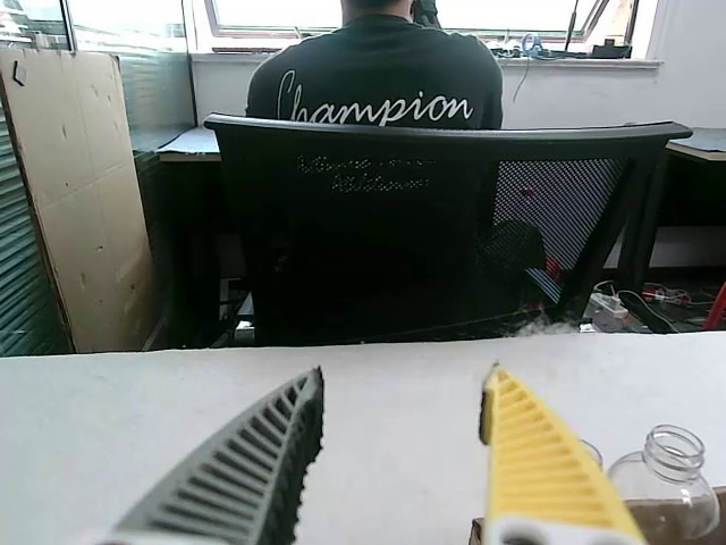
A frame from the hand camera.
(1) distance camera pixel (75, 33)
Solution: Around 101.5 cm.
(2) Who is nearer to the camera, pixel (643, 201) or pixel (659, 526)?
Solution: Pixel (659, 526).
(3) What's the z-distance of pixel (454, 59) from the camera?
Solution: Around 77.8 cm.
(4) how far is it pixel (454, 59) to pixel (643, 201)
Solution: Around 154.4 cm.
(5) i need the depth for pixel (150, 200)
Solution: Around 134.5 cm.
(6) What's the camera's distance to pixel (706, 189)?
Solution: Around 211.0 cm.
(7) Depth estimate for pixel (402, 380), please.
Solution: Around 41.1 cm.
